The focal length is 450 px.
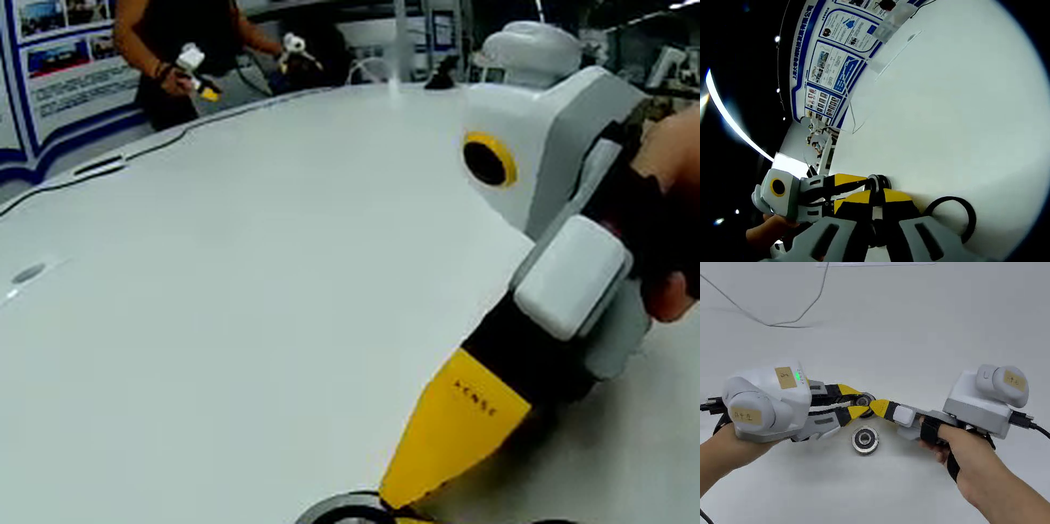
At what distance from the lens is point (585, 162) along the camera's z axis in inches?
5.44

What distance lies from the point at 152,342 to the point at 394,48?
2.51 meters

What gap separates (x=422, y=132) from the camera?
69.6 centimetres

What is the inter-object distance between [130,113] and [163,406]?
263.5cm

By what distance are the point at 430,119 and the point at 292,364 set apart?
696 millimetres

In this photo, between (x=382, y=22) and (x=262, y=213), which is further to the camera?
(x=382, y=22)

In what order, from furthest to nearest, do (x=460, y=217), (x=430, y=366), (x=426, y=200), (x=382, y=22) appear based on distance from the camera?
(x=382, y=22), (x=426, y=200), (x=460, y=217), (x=430, y=366)

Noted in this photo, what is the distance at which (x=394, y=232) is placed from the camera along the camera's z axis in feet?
1.15

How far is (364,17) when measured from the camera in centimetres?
322.9

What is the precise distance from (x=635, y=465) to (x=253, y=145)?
724 mm

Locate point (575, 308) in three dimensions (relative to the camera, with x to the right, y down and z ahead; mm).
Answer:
(60, 11, 108)

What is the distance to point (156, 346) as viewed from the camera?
0.24 meters

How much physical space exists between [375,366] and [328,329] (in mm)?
41

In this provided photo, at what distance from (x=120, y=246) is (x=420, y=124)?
1.846 feet

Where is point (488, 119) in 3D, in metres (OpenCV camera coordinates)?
(0.055, -0.059, 0.170)

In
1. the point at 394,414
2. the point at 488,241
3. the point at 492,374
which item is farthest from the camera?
the point at 488,241

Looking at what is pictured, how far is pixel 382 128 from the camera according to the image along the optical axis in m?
0.76

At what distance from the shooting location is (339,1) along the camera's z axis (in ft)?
7.21

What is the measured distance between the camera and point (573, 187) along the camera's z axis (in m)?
0.16

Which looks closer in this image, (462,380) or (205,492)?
(462,380)

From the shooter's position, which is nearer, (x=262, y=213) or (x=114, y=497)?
(x=114, y=497)

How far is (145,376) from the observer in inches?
8.57

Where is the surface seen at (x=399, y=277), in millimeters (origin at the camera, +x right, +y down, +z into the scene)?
(31, 9, 286)
